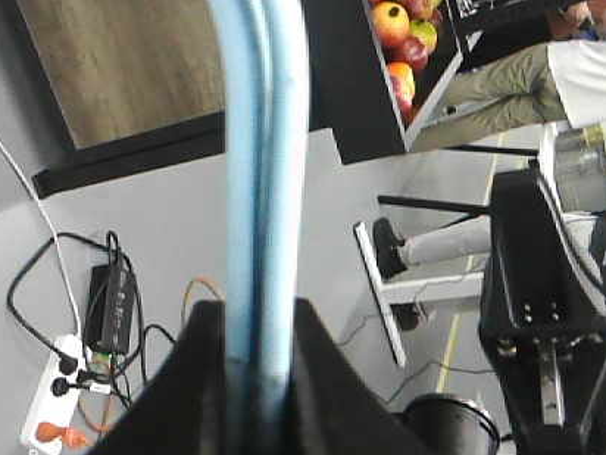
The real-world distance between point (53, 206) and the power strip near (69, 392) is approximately 35.9 cm.
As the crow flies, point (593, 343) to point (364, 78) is 73.7 cm.
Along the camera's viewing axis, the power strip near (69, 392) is 140.5 cm out.
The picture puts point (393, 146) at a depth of 105.7 cm.
